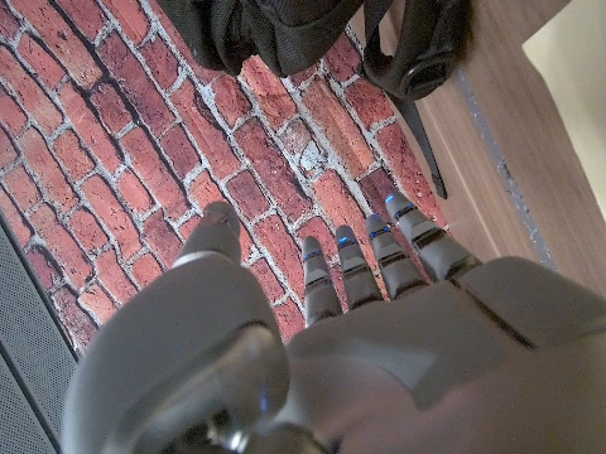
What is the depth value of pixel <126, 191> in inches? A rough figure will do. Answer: 24 in
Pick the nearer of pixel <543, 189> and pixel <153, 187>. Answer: pixel <543, 189>
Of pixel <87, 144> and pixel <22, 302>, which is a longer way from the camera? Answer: pixel <22, 302>
